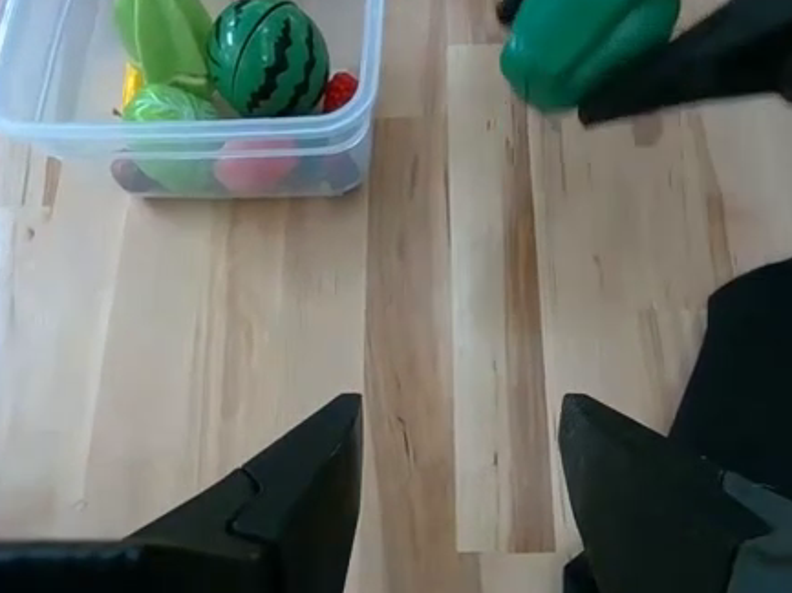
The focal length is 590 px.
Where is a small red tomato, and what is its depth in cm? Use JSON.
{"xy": [339, 85], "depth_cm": 32.0}
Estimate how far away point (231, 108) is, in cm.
31.5
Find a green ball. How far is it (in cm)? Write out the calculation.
Position in the image: (266, 43)
Edges: (209, 55), (328, 55)
Size in the image = 328 − 209 = 119 px
Real size ≈ 5.9 cm
Depth = focal length × real size / size in the image = 590 × 5.9 / 119 = 29.3 cm
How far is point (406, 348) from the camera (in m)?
0.294
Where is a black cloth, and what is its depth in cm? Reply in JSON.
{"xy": [778, 418], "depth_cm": 26.6}
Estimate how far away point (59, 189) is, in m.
0.330
